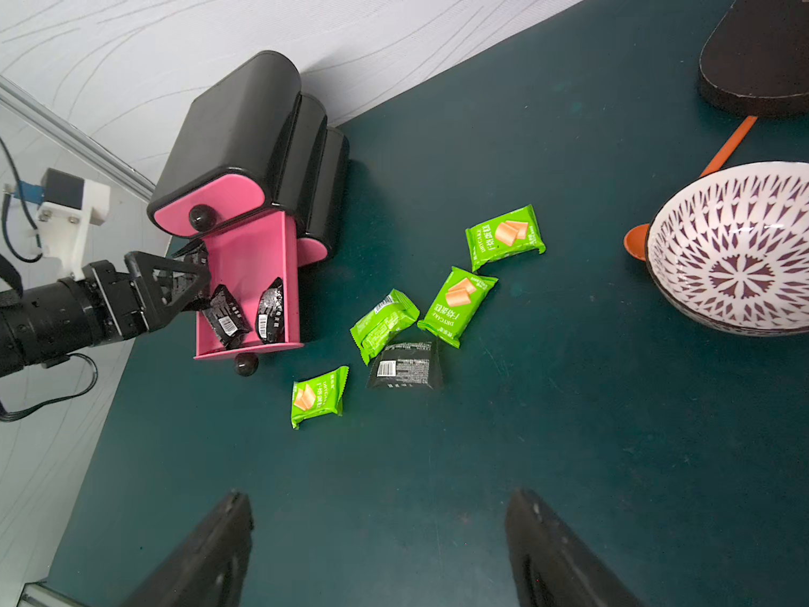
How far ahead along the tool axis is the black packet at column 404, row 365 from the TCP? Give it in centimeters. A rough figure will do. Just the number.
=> 25
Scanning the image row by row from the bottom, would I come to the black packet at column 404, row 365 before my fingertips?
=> no
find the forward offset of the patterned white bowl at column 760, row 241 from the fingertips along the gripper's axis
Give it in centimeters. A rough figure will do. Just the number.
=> 19
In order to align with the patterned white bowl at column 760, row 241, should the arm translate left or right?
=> right
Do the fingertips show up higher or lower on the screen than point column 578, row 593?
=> higher
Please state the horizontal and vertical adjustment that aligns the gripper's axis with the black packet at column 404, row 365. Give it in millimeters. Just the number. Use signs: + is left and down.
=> (-34, 122)
